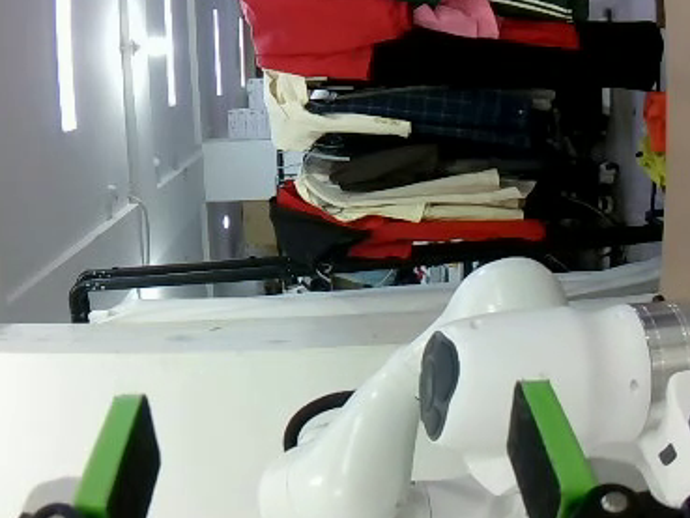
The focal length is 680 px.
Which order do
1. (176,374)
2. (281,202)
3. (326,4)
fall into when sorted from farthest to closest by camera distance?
(281,202) → (176,374) → (326,4)

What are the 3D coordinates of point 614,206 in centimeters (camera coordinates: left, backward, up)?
(-127.3, -303.2, 23.2)

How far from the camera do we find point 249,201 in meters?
5.602

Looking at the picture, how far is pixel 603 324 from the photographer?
37.7 cm

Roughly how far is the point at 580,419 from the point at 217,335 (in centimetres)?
170.7

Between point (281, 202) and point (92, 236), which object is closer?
point (281, 202)

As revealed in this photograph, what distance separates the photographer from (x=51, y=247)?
2690mm

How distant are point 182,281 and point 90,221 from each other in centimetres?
121.3

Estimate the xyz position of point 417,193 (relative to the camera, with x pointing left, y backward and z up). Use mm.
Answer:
(-214, -1976, 190)

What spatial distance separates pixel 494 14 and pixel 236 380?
4.046 ft

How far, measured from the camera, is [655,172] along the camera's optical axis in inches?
81.66

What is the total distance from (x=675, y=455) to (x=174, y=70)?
4.600 m

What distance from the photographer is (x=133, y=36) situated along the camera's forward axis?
3685mm

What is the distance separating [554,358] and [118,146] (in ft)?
11.532

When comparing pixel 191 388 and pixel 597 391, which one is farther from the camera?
pixel 191 388

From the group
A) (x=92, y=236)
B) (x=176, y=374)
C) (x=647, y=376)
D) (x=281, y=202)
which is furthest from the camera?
(x=92, y=236)

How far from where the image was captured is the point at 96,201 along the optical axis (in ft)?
10.505

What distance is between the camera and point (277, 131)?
194.6 centimetres

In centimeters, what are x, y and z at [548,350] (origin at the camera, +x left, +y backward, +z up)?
(-11.5, -37.1, -5.3)

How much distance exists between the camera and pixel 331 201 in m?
1.935

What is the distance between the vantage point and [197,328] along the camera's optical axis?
2.058 meters

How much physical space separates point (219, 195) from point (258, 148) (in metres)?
0.497

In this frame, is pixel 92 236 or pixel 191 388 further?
pixel 92 236
